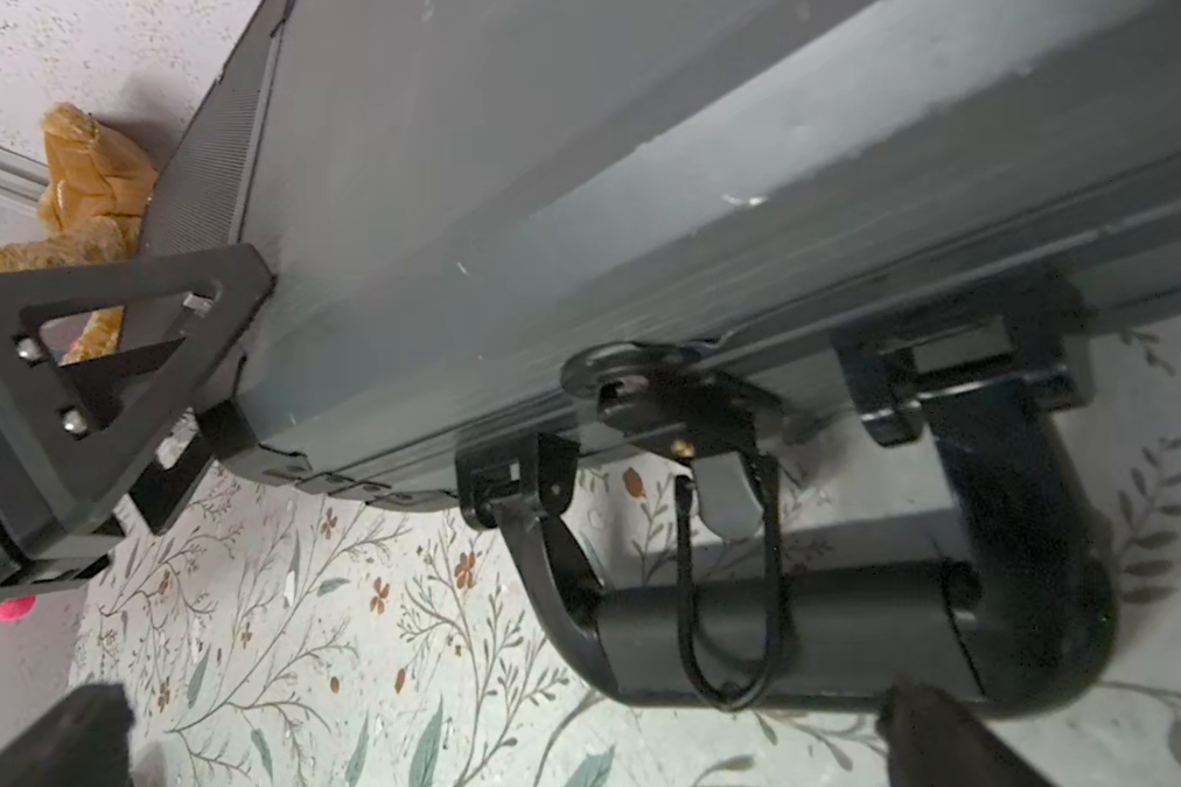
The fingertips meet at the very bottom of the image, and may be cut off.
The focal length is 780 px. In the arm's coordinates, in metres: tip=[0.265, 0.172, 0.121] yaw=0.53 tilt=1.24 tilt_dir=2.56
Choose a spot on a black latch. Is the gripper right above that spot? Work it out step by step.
Black latch: pixel (671, 404)
Spot straight below the gripper: (954, 765)
Gap right in the image ≈ -0.014 m
Gap up in the image ≈ 0.059 m
Image right, in the arm's axes = (cos(yaw), sin(yaw)) = (cos(0.53), sin(0.53)) = (0.863, 0.506)
Image up, in the arm's axes = (-sin(yaw), cos(yaw)) = (-0.506, 0.863)
Move = gap right * image right + gap up * image up = -0.014 * (0.863, 0.506) + 0.059 * (-0.506, 0.863) = (-0.042, 0.044) m
Goal = tip + move = (0.265, 0.172) + (-0.042, 0.044) = (0.223, 0.216) m
Length of the move = sqrt((-0.042)^2 + 0.044^2) = 0.061 m
Lined up (within 0.02 m)? 0.061 >= 0.02, so no
